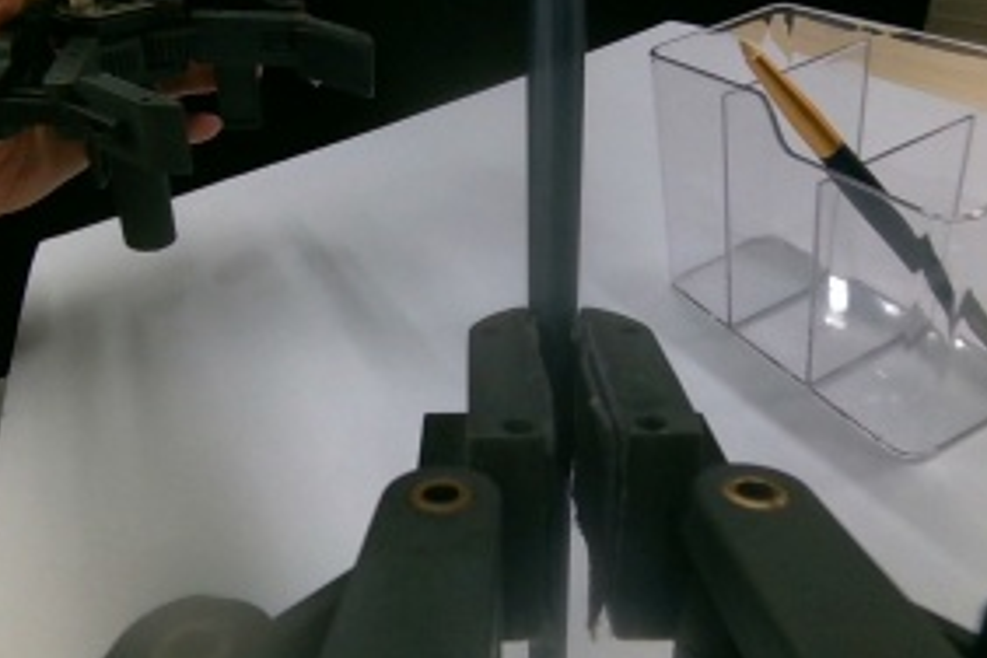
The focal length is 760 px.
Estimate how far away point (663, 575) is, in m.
0.077
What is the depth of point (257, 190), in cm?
49.6
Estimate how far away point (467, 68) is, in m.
0.883
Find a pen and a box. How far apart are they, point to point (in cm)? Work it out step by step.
Pen: at (817, 131), depth: about 20.1 cm
Box: at (894, 278), depth: about 19.9 cm
Gap in the image plane: about 4.4 cm
Depth gap = 20.1 - 19.9 = 0.2 cm
Straight-line distance = sqrt(gap in the image plane^2 + depth gap^2) = sqrt(4.4^2 + 0.2^2) = 4.4 cm
